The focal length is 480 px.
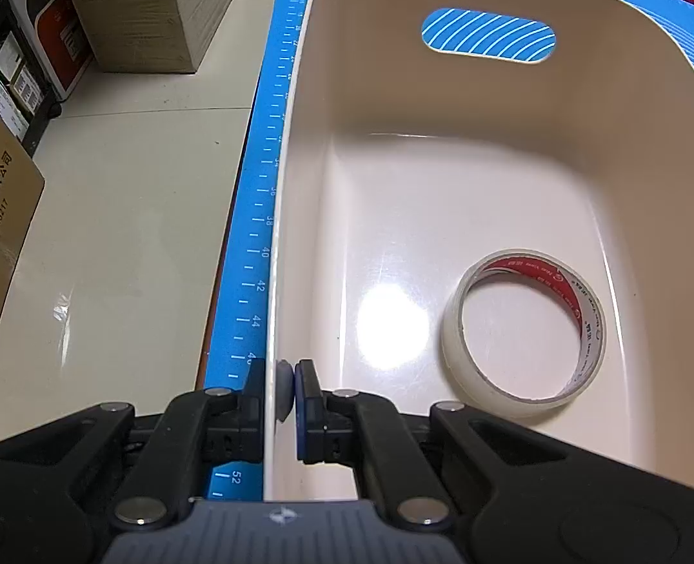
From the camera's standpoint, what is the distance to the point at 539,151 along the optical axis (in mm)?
294

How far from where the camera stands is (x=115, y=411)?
8.2 centimetres

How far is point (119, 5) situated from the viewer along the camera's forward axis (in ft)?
2.452

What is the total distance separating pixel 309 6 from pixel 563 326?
204 mm

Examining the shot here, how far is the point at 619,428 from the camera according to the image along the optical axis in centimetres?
22.2

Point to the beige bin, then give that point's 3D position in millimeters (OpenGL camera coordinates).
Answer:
(413, 196), at (39, 49, -276)

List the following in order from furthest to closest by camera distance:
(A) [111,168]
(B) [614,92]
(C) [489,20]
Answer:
(A) [111,168]
(C) [489,20]
(B) [614,92]

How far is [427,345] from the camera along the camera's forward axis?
0.238 m

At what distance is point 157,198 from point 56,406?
1.301ft

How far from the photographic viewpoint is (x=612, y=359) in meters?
0.238

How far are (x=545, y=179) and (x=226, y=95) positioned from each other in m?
0.774

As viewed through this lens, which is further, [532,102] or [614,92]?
[532,102]

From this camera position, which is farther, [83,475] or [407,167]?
[407,167]

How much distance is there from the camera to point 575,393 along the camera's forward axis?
21.5 centimetres

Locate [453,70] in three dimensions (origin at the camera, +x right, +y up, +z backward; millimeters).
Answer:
(65, 122, -259)

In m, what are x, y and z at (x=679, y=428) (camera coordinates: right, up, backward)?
(0.171, -0.075, -0.194)

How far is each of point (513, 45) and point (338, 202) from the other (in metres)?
0.221

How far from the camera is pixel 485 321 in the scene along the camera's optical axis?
24.6cm
